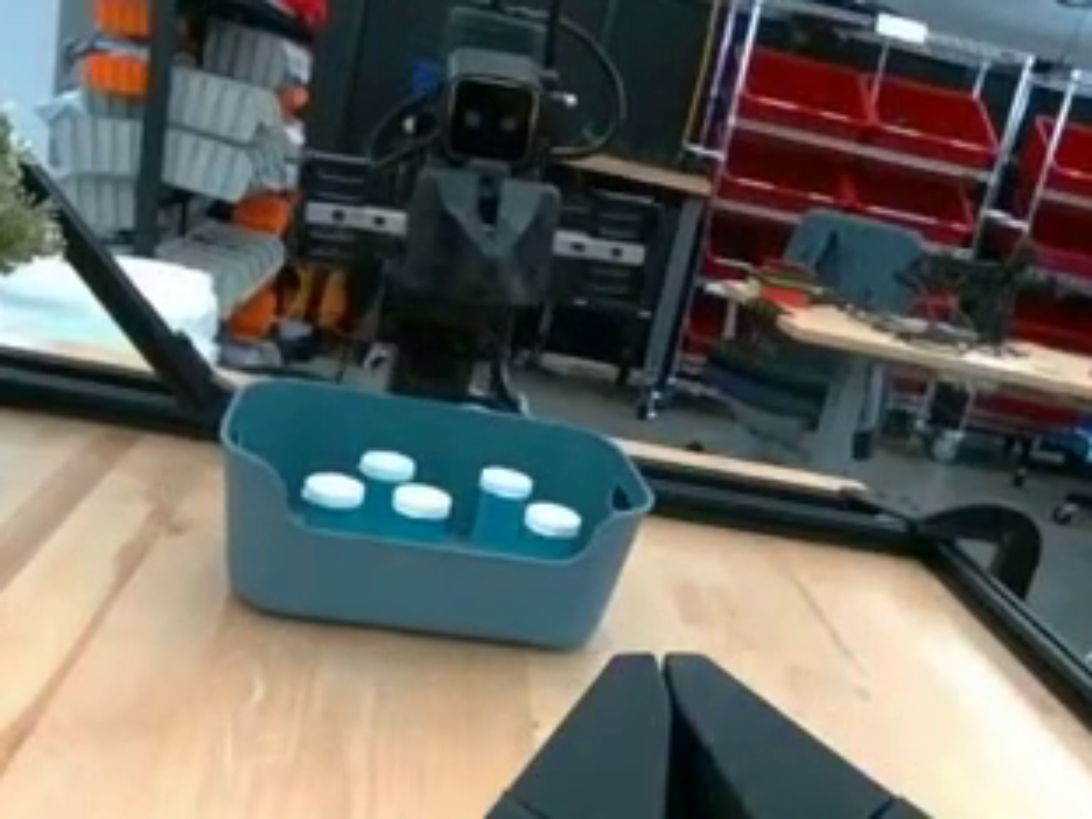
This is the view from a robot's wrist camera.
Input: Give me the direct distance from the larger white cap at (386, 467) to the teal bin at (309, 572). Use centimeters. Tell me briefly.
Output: Around 7.4 centimeters.
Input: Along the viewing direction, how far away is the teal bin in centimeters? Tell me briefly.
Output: That's 50.7 centimeters.
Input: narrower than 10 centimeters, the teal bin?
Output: Nope
